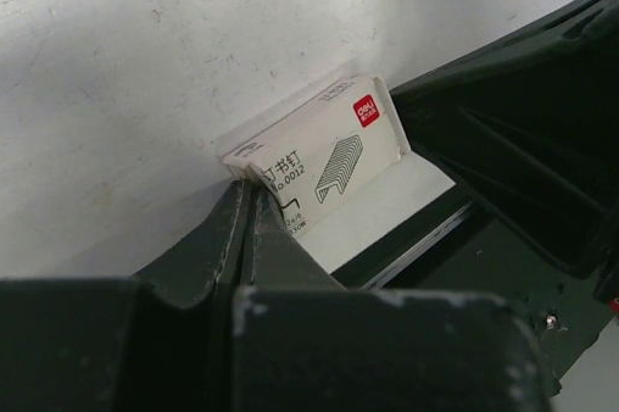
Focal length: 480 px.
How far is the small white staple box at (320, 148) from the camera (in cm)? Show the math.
True size ≈ 3.2 cm
Edges: (296, 111), (352, 195)
Size in pixels = √((352 - 296)² + (195 - 111)²) = 101 px
Distance = focal length · true size / size in pixels = 480 · 3.2 / 101 = 15.2 cm
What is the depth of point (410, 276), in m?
0.206
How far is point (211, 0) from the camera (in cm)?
13.8
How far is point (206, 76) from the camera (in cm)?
14.0
